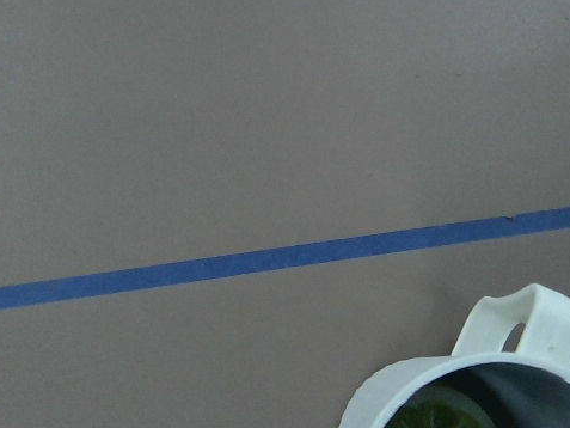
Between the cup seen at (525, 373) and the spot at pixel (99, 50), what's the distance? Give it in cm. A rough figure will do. 25
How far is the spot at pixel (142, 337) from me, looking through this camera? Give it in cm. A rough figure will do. 25
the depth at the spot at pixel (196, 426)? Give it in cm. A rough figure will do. 24
